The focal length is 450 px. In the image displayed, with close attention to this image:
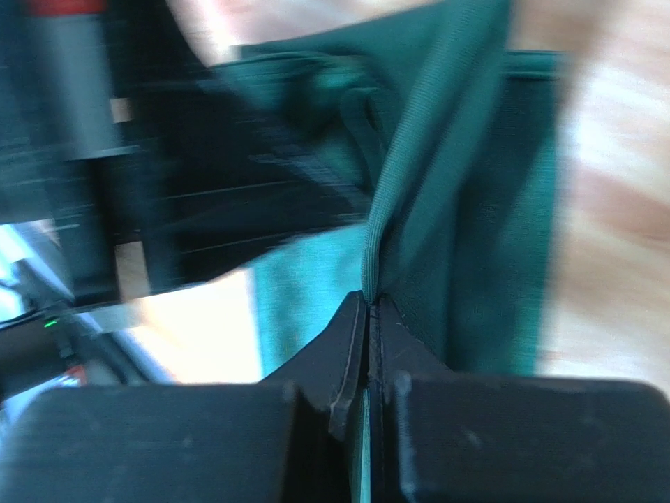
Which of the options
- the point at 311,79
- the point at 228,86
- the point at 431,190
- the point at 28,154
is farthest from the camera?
the point at 311,79

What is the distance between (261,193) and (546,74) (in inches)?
3.81

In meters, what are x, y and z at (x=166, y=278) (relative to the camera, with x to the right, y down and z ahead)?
(-0.050, 0.008, 0.138)

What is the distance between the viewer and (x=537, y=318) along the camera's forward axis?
0.15 metres

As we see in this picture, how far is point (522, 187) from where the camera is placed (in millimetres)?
144

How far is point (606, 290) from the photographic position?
138mm

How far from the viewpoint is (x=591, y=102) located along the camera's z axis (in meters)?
0.13

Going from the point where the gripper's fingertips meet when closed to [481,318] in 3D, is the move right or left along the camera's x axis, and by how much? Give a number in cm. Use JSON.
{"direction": "right", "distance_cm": 4.4}

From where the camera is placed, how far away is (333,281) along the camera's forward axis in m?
0.21

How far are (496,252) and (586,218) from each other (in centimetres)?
3.1

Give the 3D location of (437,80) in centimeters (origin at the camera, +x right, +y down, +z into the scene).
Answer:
(3.1, -5.1, 13.2)

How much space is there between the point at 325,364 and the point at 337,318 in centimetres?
3.2

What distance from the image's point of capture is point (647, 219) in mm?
125

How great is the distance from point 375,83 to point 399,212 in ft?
0.19

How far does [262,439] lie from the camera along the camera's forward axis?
3.2cm

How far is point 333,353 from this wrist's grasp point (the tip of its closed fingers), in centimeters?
5.9

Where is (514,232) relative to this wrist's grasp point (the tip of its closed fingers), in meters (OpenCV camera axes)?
(0.051, -0.023, 0.000)

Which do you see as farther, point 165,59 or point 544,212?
point 544,212

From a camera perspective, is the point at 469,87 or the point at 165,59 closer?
the point at 165,59

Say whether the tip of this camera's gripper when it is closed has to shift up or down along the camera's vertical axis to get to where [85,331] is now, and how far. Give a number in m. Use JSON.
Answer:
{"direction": "down", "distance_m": 0.057}

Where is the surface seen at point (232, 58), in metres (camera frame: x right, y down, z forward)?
(-0.048, -0.091, 0.215)

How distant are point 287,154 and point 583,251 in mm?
101

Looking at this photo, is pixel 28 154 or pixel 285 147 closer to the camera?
pixel 28 154

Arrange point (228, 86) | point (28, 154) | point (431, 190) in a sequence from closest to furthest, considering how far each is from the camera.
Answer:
point (28, 154) < point (228, 86) < point (431, 190)

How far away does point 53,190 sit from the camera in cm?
10.3

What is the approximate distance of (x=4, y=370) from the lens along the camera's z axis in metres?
0.40

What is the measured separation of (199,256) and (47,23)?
2.90 inches
